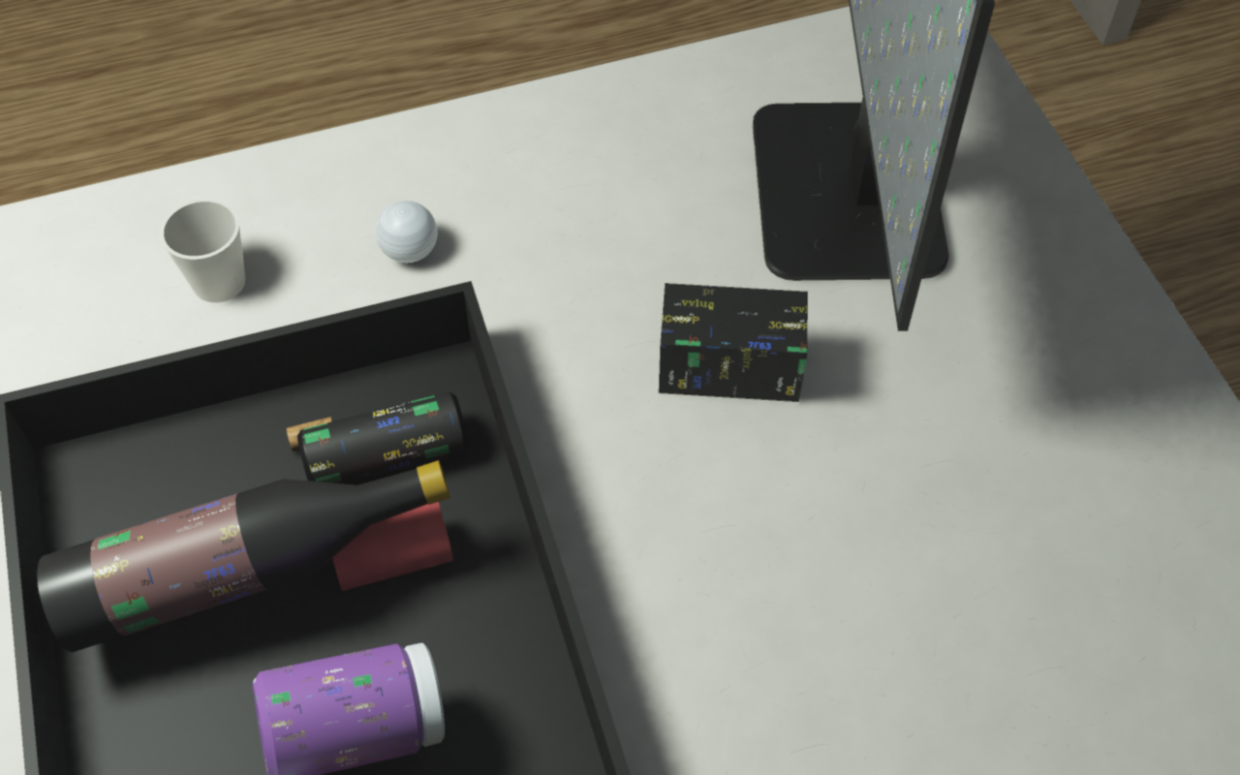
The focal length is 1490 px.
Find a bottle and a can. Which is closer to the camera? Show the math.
Bottle: at (216, 552), depth ≈ 108.8 cm
Can: at (384, 440), depth ≈ 121.0 cm
Depths: 108.8 < 121.0
Closer: bottle
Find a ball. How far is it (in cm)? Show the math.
Pixel: (406, 232)
Edges: (375, 231), (437, 231)
Apparent size = 437 − 375 = 62 px
Real size ≈ 5.5 cm
Distance from the camera = focal length × real size ÷ apparent size = 1490 × 5.5 ÷ 62 = 132.2 cm
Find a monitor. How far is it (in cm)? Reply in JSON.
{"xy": [907, 146], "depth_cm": 111.5}
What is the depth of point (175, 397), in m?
1.265
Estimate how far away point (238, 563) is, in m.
1.091
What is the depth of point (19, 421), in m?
1.230
